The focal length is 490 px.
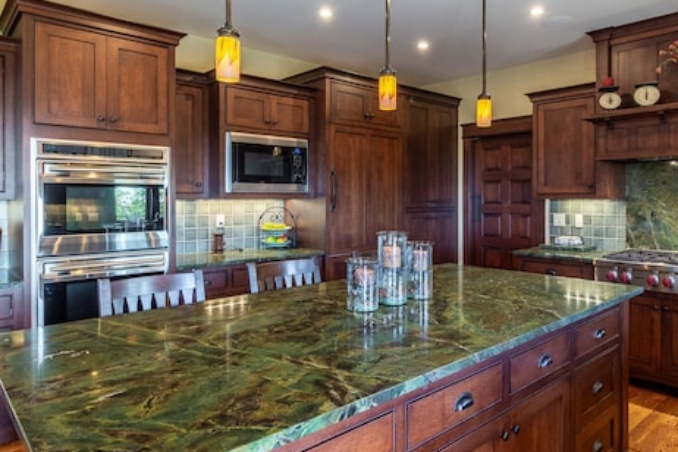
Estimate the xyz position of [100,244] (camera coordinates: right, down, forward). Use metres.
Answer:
(-1.51, 0.11, 3.28)

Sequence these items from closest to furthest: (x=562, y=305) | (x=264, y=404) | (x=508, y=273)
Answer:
(x=264, y=404) → (x=562, y=305) → (x=508, y=273)

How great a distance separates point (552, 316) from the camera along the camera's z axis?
1.78m

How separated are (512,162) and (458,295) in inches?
129

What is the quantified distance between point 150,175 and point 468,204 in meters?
3.41

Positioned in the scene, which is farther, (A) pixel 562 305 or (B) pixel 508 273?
(B) pixel 508 273

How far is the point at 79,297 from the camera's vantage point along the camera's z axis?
3.22 meters

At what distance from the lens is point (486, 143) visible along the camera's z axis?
5280mm

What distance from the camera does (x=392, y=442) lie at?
1255 millimetres

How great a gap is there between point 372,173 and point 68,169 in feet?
8.04

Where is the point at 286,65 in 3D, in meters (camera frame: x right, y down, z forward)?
(-0.51, -1.60, 4.87)

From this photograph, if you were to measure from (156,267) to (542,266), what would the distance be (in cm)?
297

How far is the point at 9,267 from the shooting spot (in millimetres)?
3452

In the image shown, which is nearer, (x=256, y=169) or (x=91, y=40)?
(x=91, y=40)

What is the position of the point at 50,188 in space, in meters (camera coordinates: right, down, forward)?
(-1.70, -0.23, 3.08)

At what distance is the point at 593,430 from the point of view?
2.07 metres

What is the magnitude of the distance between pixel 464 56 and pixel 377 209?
1.73 m

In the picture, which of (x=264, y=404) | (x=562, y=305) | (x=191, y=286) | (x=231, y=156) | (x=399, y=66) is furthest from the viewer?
(x=399, y=66)

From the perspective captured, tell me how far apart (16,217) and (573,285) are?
3317 millimetres

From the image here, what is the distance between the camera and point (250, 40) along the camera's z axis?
435cm

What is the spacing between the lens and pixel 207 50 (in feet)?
14.3

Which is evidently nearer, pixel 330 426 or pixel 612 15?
pixel 330 426

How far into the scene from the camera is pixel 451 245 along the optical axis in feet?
18.1
